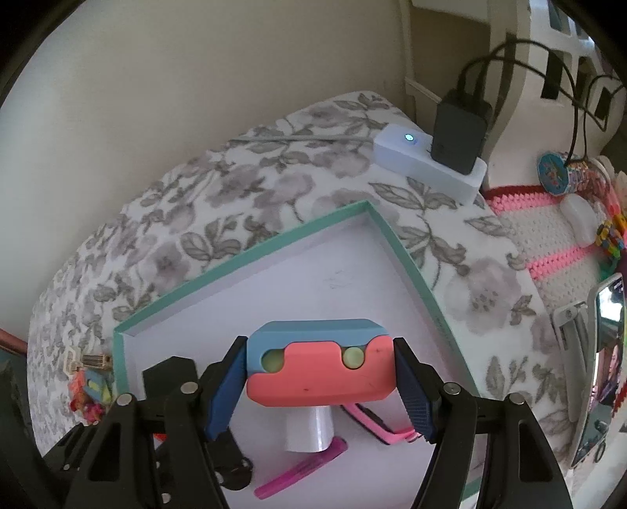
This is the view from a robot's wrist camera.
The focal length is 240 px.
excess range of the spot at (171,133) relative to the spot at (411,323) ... 13.9 centimetres
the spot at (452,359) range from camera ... 13.7 centimetres
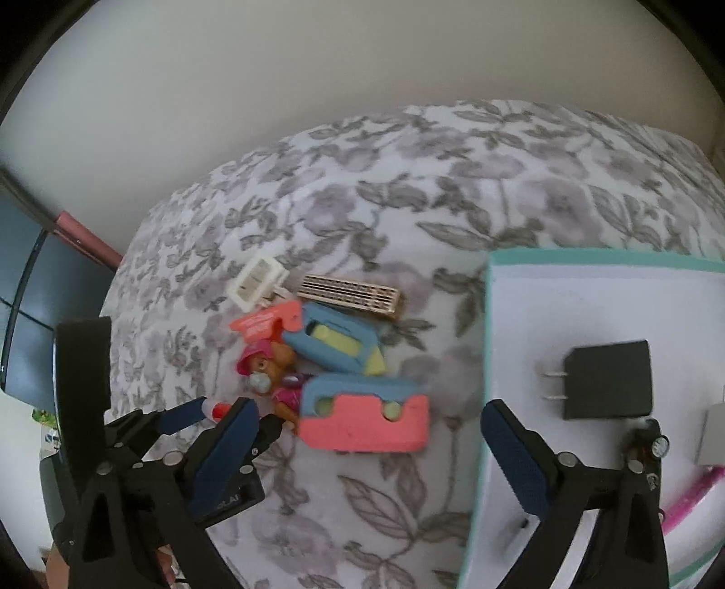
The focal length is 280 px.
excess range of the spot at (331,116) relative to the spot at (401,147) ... 9.2 centimetres
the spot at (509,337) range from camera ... 15.3 centimetres
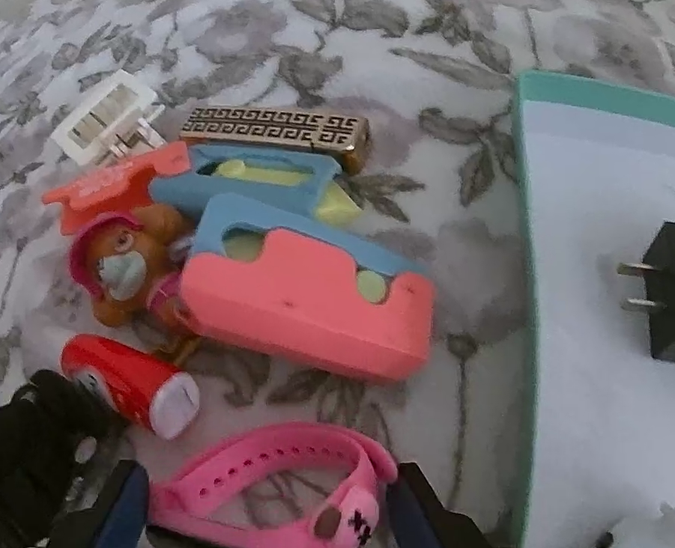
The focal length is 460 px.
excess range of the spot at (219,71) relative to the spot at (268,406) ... 8.2 centimetres
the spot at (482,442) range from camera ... 12.6 centimetres
